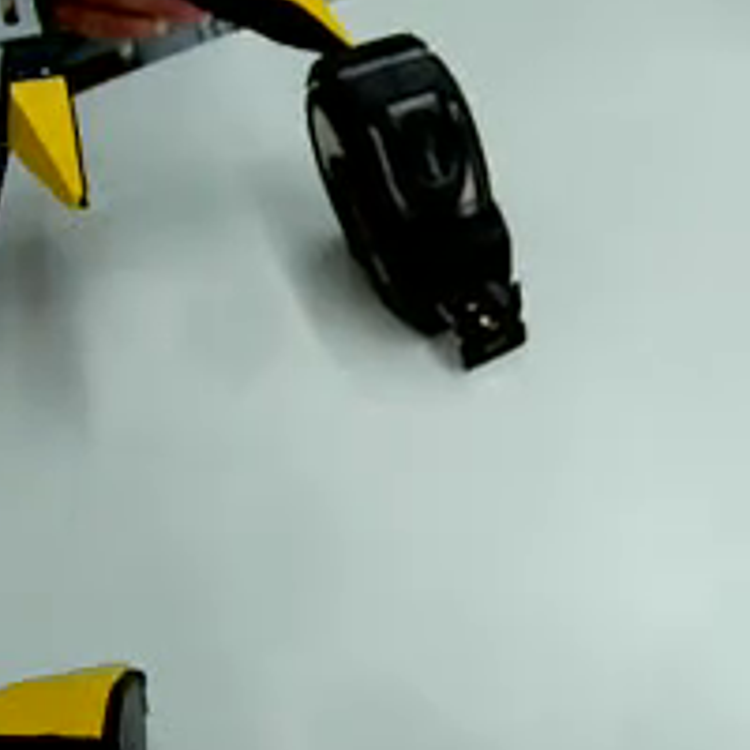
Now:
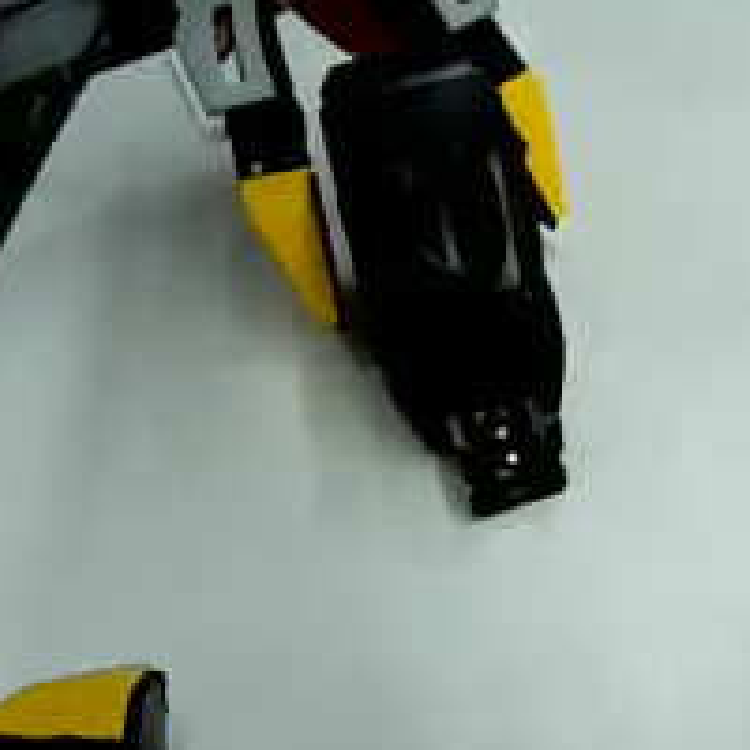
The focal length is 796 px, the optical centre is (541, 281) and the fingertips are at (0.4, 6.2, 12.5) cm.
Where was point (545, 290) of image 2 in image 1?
[495, 211]
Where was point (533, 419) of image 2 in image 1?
[496, 294]
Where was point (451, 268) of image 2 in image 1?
[436, 184]
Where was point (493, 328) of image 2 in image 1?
[468, 229]
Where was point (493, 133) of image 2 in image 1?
[448, 89]
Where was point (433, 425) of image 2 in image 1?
[423, 313]
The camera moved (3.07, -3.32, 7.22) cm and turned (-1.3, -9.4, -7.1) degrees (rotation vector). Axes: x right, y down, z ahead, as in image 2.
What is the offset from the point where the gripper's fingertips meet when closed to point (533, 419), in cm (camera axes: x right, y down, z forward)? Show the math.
Same point in image 1: (496, 294)
Lens distortion: small
With the camera's turn undone = (496, 294) rotated by (1.3, 9.4, 7.1) degrees = (626, 278)
Disparity in y = 278 - 419 = -141 px
Pixels from centre = 278 - 281 = -3 px
Depth = (focal length * move down - pixels from centre * move ahead) / disparity = (796 * (-3.32) - (-3) * 7.22) / (-141) = (-2642.72 - (-21.66)) / (-141) = -2621.06 / (-141) = 18.6 cm
Right of the camera = (x - centre x) * depth / focal length = (533 - 541) * 18.6 / 796 = -0.2 cm
Down from the camera = (y - centre y) * depth / focal length = (419 - 281) * 18.6 / 796 = 3.2 cm
Offset = (right, down, depth) - fingertips = (-0.2, 3.2, 18.6) - (0.4, 6.2, 12.5) = (-0.6, -3.0, 6.1) cm
Between the fingers? no
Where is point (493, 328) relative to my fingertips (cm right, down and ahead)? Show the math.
Same point in image 1: (468, 229)
Lens distortion: small
With the camera's turn undone = (468, 229) rotated by (1.3, 9.4, 7.1) degrees = (607, 210)
Disparity in y = 210 - 328 = -118 px
Pixels from centre = 210 - 281 = -71 px
Depth = (focal length * move down - pixels from centre * move ahead) / disparity = (796 * (-3.32) - (-71) * 7.22) / (-118) = (-2642.72 - (-512.62)) / (-118) = -2130.1 / (-118) = 18.1 cm
Right of the camera = (x - centre x) * depth / focal length = (493 - 541) * 18.1 / 796 = -1.1 cm
Down from the camera = (y - centre y) * depth / focal length = (328 - 281) * 18.1 / 796 = 1.1 cm
Offset = (right, down, depth) - fingertips = (-1.1, 1.1, 18.1) - (0.4, 6.2, 12.5) = (-1.5, -5.1, 5.6) cm
Between the fingers? no
